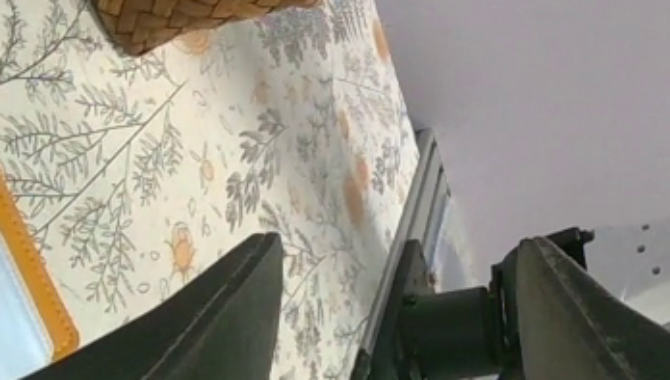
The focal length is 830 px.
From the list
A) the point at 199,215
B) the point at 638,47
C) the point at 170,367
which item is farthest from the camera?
the point at 638,47

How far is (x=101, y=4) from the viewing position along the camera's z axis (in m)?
0.308

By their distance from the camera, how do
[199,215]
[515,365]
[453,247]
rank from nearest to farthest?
[199,215] < [515,365] < [453,247]

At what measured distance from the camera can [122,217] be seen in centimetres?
30.8

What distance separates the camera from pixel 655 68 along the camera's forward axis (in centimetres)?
77.6

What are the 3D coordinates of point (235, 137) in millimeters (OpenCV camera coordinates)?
(-48, -26, 413)

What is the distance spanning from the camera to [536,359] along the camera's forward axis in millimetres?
122

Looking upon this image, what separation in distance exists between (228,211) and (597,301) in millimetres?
295

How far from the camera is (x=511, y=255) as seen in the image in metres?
0.552

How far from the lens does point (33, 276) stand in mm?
245

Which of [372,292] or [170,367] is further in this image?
[372,292]

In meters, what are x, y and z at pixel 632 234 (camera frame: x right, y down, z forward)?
(0.193, 0.029, 0.523)

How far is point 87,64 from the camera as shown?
305 mm

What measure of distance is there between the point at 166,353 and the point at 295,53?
0.441 m

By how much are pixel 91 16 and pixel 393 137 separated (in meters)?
0.426

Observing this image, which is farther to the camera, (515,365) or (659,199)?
(659,199)

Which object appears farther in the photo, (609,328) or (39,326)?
(39,326)

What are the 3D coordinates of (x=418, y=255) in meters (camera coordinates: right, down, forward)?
(0.070, 0.053, 0.677)

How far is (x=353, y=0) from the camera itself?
26.53 inches

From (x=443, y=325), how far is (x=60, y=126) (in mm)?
352

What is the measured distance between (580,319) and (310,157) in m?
0.413

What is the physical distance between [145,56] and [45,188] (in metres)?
0.092

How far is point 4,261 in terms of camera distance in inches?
9.20
